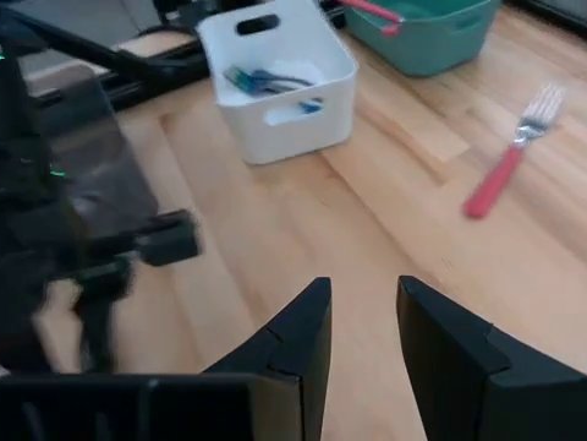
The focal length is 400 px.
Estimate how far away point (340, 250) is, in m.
0.349
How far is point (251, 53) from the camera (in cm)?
50.8
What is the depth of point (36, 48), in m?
0.223
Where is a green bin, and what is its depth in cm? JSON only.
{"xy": [438, 41], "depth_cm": 44.7}
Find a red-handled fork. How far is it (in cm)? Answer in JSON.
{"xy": [542, 112], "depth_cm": 43.1}
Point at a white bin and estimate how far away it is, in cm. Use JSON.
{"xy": [300, 49], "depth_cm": 51.4}
